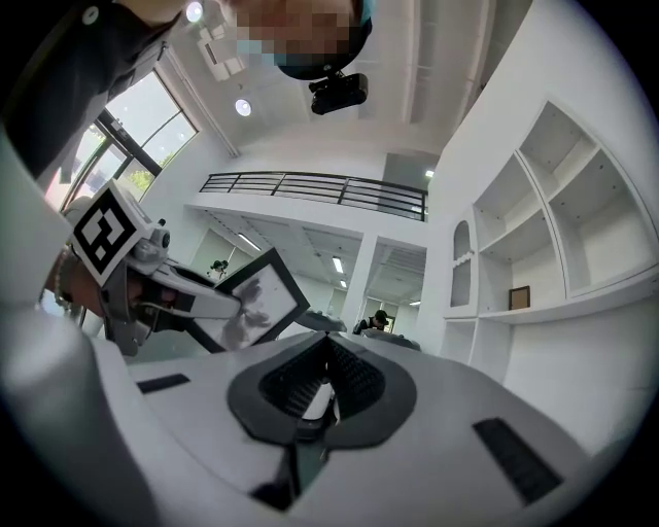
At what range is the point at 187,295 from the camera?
0.120 m

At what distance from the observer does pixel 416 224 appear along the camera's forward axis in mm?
2217

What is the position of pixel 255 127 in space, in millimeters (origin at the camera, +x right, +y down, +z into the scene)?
(-2416, -4360, 3879)

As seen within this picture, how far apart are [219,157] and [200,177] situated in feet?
3.093

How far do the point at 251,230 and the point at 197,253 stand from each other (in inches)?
96.19

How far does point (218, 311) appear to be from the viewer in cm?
14.8

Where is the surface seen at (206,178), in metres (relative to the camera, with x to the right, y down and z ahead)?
(-3.835, -2.549, 3.764)

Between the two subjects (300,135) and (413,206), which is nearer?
(413,206)

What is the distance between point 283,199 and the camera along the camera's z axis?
2.845 m

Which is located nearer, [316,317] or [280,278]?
[280,278]

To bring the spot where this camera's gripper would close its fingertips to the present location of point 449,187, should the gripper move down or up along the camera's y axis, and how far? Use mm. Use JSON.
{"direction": "up", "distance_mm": 928}

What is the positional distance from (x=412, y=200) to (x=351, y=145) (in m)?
2.136

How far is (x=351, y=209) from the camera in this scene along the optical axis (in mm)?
2491

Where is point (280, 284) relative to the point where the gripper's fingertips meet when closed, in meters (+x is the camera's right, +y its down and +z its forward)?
(-0.062, -0.019, 0.105)

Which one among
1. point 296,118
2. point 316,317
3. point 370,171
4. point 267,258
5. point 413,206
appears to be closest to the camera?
point 267,258

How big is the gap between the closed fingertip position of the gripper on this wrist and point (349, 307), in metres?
1.969

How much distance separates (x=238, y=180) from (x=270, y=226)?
5.631ft

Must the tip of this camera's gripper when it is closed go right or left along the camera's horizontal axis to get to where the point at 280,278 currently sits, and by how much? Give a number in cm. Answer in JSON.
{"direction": "left", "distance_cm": 6.2}

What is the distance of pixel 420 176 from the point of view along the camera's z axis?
9.825 feet

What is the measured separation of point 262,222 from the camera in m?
3.582

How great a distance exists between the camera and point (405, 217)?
90.01 inches

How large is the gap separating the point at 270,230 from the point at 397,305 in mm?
5209

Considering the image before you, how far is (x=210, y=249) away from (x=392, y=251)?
594.7cm

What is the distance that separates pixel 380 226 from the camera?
2.296m

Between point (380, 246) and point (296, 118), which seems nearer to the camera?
point (380, 246)

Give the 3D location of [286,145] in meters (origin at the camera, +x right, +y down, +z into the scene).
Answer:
(-1.216, -3.242, 3.733)

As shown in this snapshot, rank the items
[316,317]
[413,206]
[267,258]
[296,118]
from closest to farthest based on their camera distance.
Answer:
[267,258] < [316,317] < [413,206] < [296,118]
